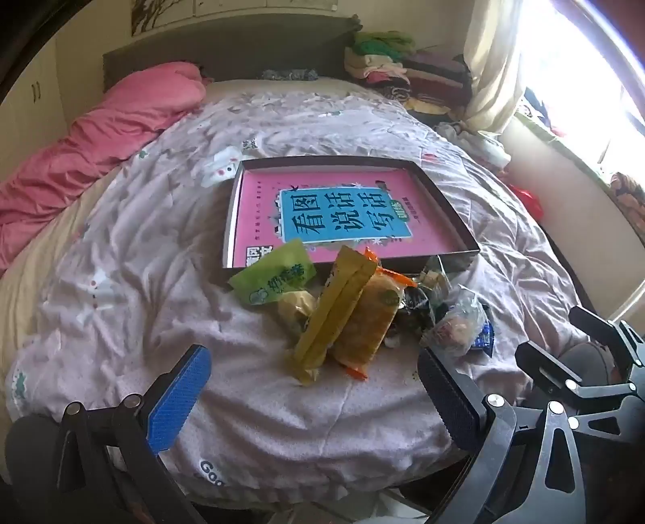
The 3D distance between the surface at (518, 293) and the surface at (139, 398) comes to 42.9 cm.
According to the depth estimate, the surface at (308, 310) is 22.2 cm from the camera.
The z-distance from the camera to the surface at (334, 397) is 18.8 cm.
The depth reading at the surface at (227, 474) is 14.8 cm.
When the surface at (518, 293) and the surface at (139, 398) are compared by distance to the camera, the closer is the surface at (139, 398).
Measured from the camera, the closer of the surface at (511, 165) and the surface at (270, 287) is the surface at (270, 287).
